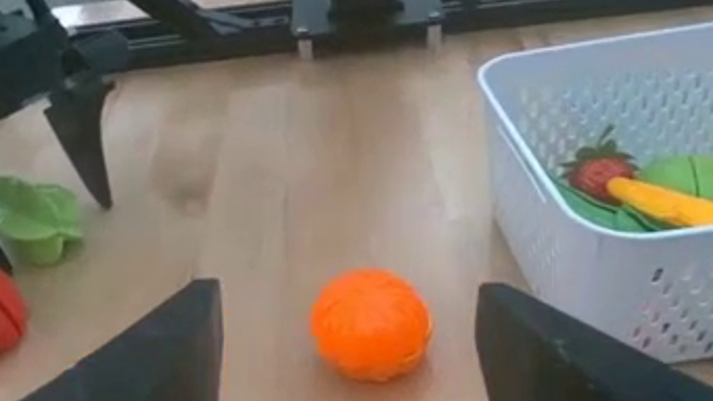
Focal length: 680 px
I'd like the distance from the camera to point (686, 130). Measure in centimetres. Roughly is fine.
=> approx. 39 centimetres
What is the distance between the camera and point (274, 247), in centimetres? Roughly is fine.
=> approx. 38 centimetres
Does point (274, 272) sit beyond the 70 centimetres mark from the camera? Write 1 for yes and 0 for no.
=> 0
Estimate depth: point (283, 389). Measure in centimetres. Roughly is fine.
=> approx. 30 centimetres
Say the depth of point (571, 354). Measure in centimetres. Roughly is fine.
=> approx. 8 centimetres
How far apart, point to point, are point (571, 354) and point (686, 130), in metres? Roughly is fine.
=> approx. 0.35 metres
